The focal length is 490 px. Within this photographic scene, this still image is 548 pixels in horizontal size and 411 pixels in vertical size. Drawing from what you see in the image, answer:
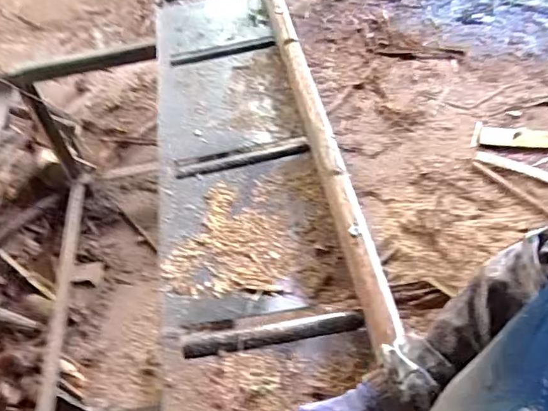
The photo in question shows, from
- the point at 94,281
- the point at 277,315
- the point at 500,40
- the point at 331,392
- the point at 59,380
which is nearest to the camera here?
the point at 331,392

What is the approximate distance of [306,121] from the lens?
1.10 meters

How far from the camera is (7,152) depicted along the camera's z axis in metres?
2.19

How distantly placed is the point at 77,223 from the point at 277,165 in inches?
51.25

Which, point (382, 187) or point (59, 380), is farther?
point (382, 187)

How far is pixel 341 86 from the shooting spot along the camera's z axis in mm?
2535

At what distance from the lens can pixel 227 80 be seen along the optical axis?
1305 millimetres

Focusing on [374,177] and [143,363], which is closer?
[143,363]

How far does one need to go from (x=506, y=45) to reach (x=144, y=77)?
73.17 inches

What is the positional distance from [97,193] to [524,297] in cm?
202.1

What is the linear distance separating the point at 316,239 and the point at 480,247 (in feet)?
3.45

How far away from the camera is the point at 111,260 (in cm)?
199.0

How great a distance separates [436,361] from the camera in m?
0.49

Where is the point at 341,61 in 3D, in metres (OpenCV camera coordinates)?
(0.356, -0.767, 2.667)

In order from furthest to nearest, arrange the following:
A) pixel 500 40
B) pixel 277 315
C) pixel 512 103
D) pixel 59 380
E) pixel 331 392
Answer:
pixel 500 40, pixel 512 103, pixel 59 380, pixel 277 315, pixel 331 392

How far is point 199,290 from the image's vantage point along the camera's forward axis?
0.89m

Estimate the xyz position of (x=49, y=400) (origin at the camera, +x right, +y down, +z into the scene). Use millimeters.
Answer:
(-741, 641, 1573)

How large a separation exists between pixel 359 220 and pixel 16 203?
1700mm

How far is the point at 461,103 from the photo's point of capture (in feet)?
7.47

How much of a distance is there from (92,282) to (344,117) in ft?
4.43

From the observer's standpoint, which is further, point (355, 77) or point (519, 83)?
point (355, 77)

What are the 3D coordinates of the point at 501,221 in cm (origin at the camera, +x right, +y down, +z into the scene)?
(82.4, 6.0, 182.4)

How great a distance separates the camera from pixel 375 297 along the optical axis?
77.5 centimetres
